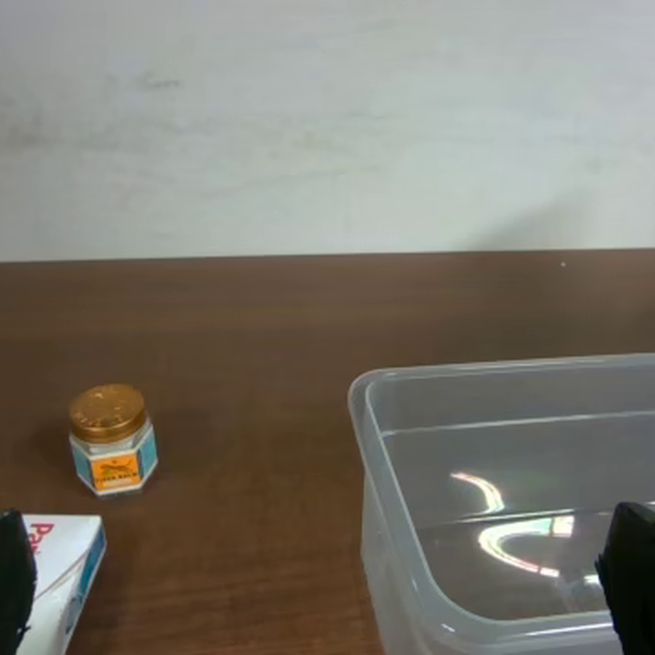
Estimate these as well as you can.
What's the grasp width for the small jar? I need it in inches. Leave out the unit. 1.6
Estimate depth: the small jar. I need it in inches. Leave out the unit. 12.0
